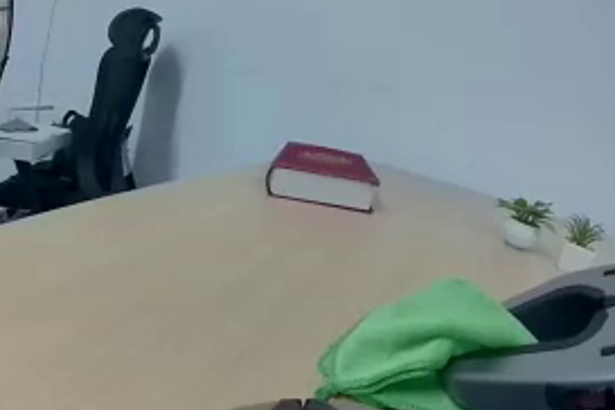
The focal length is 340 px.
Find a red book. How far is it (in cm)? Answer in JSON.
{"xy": [309, 174], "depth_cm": 52.0}
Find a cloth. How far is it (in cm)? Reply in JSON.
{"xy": [395, 354], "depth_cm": 17.6}
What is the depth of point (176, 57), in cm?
136.5
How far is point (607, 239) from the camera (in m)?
0.70
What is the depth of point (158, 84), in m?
1.45
